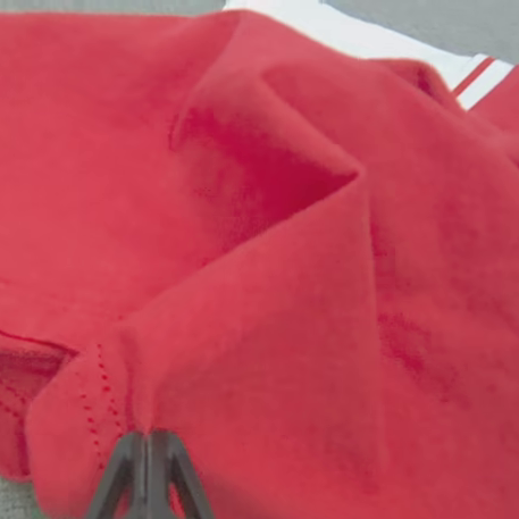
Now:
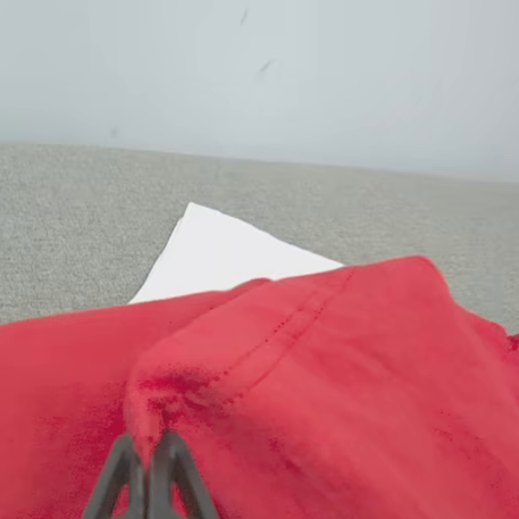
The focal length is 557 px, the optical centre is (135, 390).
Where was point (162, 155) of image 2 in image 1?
out of view
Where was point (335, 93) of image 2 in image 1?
out of view
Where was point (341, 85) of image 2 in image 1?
out of view
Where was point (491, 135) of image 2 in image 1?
out of view
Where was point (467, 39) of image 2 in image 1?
out of view
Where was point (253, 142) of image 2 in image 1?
out of view
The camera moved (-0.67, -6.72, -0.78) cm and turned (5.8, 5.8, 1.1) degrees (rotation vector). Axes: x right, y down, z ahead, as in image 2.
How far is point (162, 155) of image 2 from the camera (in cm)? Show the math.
Match in image 1: out of view, so can't triangulate
Depth: about 33.0 cm
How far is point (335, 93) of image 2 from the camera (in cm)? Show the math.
Match in image 1: out of view, so can't triangulate
Depth: about 49.2 cm
